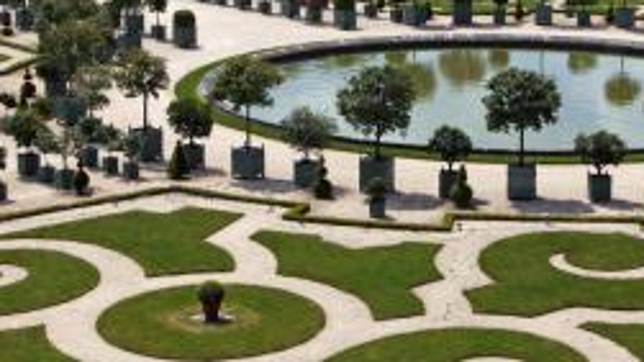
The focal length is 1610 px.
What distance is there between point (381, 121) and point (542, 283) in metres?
11.6

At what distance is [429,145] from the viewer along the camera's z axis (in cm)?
5171

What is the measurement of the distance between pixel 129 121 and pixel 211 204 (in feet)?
39.2

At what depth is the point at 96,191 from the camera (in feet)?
167

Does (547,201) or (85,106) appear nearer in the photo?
(547,201)

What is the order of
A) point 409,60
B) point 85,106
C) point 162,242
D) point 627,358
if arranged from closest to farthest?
point 627,358
point 162,242
point 85,106
point 409,60

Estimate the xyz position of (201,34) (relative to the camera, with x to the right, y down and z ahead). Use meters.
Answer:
(-6.00, -7.28, 79.81)

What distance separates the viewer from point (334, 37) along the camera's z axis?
259 feet

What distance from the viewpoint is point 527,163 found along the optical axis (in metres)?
52.0

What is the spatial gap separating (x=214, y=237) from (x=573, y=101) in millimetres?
23976

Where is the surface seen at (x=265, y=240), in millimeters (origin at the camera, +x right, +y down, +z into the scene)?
(-1592, 1663, 45418)

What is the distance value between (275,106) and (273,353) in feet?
90.2

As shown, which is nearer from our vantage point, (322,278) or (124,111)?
(322,278)

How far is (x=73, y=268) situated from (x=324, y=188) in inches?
378

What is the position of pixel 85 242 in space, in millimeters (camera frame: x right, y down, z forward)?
(-6637, 1728, 45300)

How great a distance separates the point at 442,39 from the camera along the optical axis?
7855cm

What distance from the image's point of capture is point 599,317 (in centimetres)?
3909

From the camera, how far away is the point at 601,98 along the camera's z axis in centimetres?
6573

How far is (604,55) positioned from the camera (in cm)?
7664

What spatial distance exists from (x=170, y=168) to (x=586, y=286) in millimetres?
16211

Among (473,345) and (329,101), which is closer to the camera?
(473,345)

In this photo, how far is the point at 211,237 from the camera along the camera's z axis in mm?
45740

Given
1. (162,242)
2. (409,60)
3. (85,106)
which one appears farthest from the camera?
(409,60)
